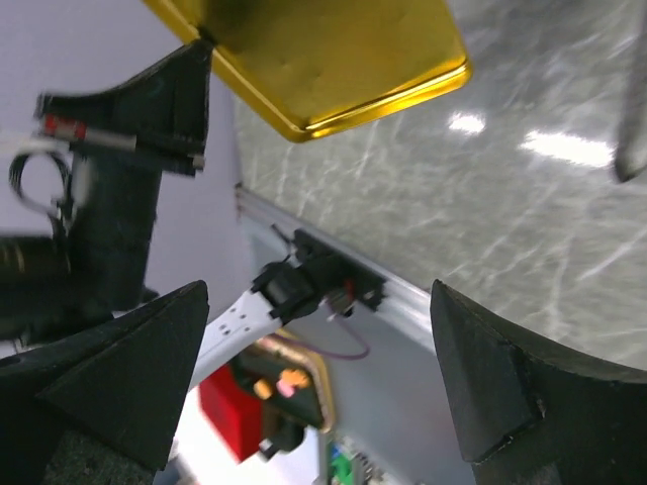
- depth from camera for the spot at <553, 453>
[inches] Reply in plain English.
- In camera coordinates, the spot at <553, 453> has a depth of 2.6 inches.
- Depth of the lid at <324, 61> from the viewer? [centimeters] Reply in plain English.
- The distance from the camera to the lid at <324, 61> is 29.2 centimeters.
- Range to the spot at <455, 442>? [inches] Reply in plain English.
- The camera is separated from the spot at <455, 442> by 24.5 inches.
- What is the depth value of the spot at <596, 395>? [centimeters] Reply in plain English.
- From the lens, the spot at <596, 395> is about 5.4 centimeters away.
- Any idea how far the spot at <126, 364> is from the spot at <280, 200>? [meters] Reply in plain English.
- From the spot at <126, 364> to the spot at <280, 200> it is 0.639 meters.
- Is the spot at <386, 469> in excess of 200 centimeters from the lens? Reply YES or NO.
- NO
